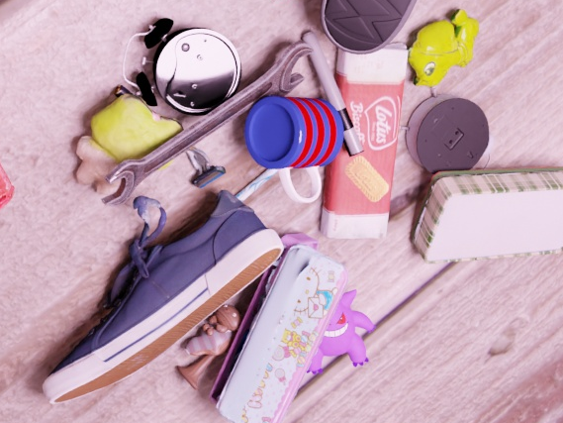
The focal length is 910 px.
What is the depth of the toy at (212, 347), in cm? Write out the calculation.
Opposite edges: (235, 307), (182, 377)
Real size ≈ 9.9 cm
Size in pixels = √((235 − 182)² + (377 − 307)²) = 88 px
Distance = focal length × real size / size in pixels = 910 × 9.9 / 88 = 102.4 cm
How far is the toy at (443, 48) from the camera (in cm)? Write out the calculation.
Opposite edges: (412, 68), (479, 23)
Real size ≈ 9.2 cm
Size in pixels = √((479 − 412)² + (68 − 23)²) = 81 px
Distance = focal length × real size / size in pixels = 910 × 9.2 / 81 = 103.4 cm
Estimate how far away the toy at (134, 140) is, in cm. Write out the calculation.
Opposite edges: (148, 105), (79, 183)
Real size ≈ 10.5 cm
Size in pixels = √((148 − 79)² + (183 − 105)²) = 104 px
Distance = focal length × real size / size in pixels = 910 × 10.5 / 104 = 91.9 cm
